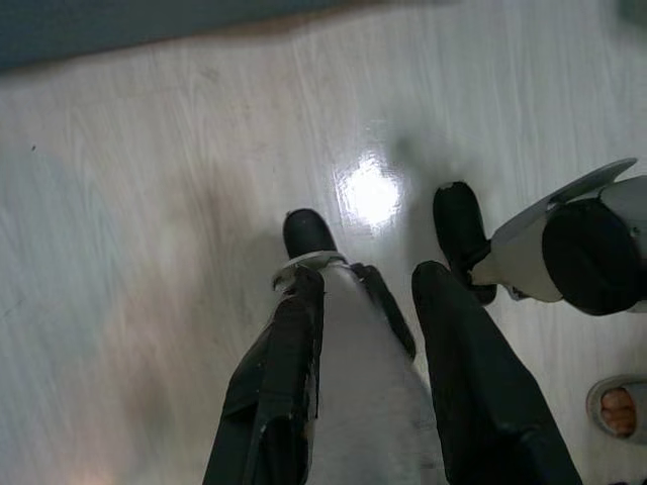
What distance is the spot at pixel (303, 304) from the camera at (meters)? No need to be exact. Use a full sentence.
In camera coordinates, the spot at pixel (303, 304) has a depth of 0.09 m.
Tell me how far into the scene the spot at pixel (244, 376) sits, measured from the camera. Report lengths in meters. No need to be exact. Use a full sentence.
The camera sees the spot at pixel (244, 376) at a depth of 0.07 m.
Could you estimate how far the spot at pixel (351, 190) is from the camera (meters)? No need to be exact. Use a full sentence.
The camera is separated from the spot at pixel (351, 190) by 0.59 m.
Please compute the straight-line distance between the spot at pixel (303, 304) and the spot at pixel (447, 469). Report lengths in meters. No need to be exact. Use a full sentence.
Measured in 3D, the distance from the spot at pixel (303, 304) to the spot at pixel (447, 469) is 0.04 m.
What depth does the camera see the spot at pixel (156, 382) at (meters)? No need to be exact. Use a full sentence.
The camera sees the spot at pixel (156, 382) at a depth of 0.59 m.
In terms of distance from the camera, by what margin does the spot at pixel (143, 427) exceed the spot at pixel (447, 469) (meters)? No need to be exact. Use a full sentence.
Compared with the spot at pixel (447, 469), the spot at pixel (143, 427) is farther from the lens by 0.51 m.
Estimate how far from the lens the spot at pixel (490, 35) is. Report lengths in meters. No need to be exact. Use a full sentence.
From where the picture was taken, the spot at pixel (490, 35) is about 0.57 m away.
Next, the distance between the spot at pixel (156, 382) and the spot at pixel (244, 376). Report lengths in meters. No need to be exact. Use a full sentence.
distance from the spot at pixel (156, 382) to the spot at pixel (244, 376) is roughly 0.59 m
